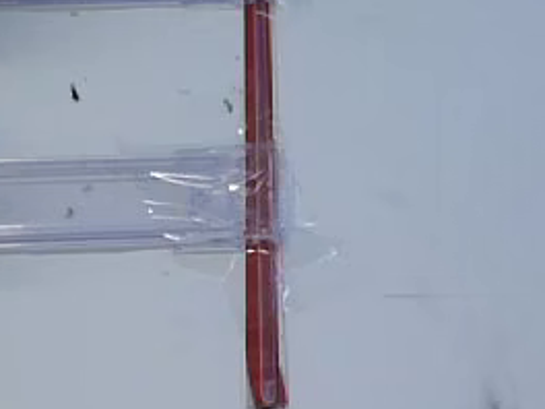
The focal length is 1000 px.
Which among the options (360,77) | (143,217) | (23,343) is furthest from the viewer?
(360,77)

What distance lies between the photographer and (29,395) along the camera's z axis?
0.309 metres

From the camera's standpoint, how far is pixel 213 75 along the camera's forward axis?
1.244 ft

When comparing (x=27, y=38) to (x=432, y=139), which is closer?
(x=432, y=139)

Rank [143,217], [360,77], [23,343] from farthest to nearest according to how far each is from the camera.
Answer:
[360,77] > [143,217] > [23,343]

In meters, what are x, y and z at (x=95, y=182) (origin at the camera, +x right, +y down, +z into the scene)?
(-0.062, -0.008, 0.353)

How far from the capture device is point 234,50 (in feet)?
1.268

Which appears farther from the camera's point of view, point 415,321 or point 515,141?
point 515,141

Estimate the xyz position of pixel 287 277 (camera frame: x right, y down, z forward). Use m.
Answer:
(0.005, 0.024, 0.329)

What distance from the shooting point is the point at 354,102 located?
371 mm

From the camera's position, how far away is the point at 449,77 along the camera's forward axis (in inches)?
14.81

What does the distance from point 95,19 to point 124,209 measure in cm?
9.3

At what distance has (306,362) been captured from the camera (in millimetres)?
312

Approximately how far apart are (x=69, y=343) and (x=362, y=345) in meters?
0.092

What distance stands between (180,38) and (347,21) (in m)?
0.066

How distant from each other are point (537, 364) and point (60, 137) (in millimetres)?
182

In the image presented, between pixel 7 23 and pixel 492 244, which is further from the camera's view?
pixel 7 23

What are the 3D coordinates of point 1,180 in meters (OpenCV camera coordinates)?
(-0.095, -0.008, 0.354)

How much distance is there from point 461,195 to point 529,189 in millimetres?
24

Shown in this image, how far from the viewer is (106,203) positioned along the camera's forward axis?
0.348 meters

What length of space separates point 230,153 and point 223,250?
1.59 inches

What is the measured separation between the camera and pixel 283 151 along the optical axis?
0.359 meters

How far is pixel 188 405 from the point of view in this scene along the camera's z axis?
0.306m
